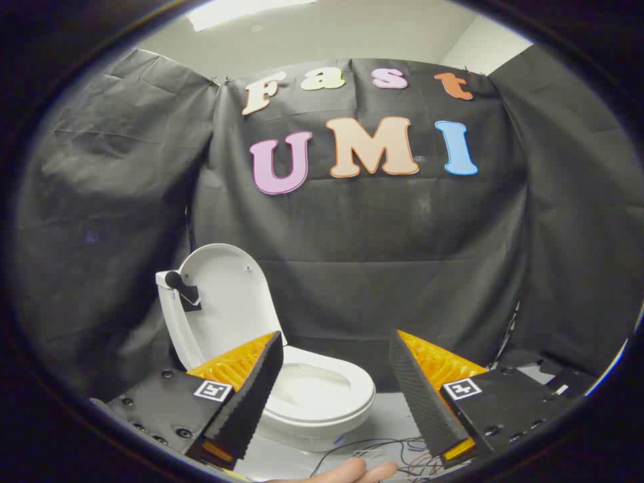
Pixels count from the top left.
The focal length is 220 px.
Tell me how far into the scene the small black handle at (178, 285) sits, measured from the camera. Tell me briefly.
Approximately 43.9 centimeters.
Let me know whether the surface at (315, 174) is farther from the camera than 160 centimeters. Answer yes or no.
no
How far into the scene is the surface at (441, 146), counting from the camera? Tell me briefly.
73.9 centimeters, roughly.
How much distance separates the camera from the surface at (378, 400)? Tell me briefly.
57.3 centimeters or so.
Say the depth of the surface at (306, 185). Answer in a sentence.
The camera is 87.5 centimeters from the surface at (306, 185).
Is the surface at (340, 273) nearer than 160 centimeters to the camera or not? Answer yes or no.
yes
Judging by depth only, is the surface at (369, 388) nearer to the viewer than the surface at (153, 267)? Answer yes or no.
yes
